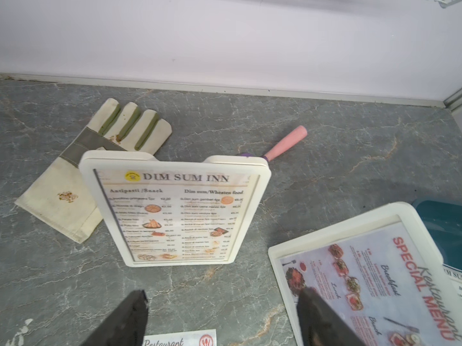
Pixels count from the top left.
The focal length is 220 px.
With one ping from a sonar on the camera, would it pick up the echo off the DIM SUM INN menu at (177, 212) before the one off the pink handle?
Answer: yes
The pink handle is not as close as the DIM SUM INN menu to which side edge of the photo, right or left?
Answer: left
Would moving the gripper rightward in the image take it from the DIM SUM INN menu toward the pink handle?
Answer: yes
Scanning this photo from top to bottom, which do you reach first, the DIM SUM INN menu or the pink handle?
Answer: the pink handle
